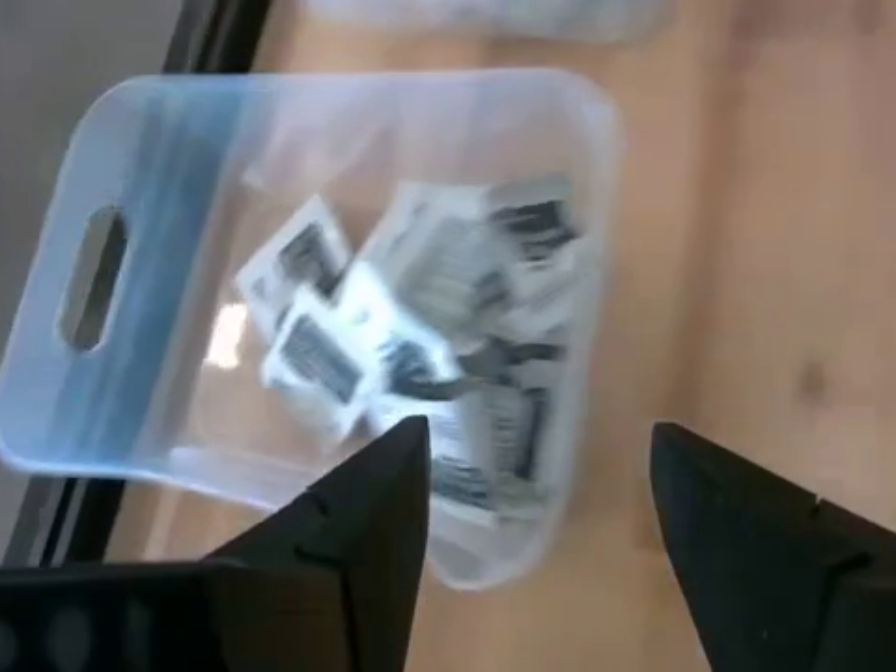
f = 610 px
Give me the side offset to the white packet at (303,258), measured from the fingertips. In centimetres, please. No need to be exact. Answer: 9 cm to the left, more or less.
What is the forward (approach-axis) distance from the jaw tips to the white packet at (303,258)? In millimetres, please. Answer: Approx. 161 mm.
